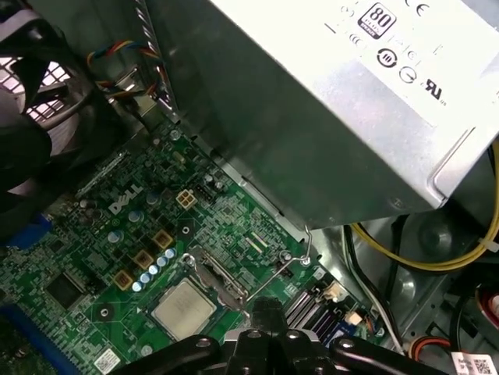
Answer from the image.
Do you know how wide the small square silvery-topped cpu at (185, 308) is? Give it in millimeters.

About 33 mm

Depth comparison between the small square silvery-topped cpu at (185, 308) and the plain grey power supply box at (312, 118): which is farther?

The small square silvery-topped cpu

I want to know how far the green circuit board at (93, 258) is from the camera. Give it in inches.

About 8.2 in

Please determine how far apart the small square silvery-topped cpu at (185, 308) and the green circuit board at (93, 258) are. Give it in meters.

About 0.071 m

